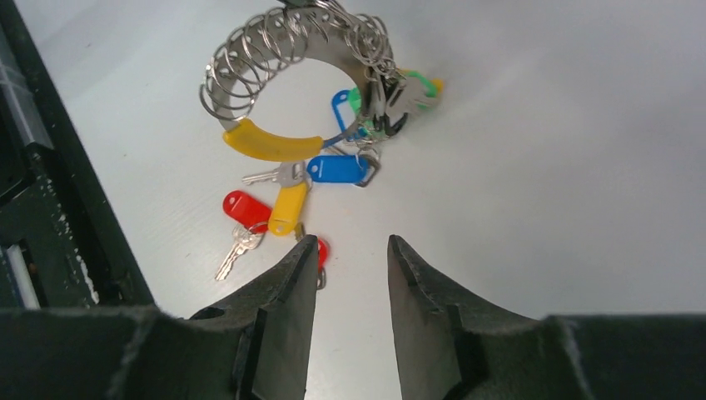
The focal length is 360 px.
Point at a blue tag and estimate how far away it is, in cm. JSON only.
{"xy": [330, 168], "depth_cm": 27.4}
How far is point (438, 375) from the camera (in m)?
0.06
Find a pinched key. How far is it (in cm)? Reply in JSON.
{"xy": [287, 174], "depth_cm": 28.4}
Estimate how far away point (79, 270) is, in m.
0.30
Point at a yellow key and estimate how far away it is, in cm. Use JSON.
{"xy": [287, 207], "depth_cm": 27.3}
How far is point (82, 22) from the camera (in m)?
0.38
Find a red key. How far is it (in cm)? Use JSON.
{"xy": [243, 207], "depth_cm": 28.2}
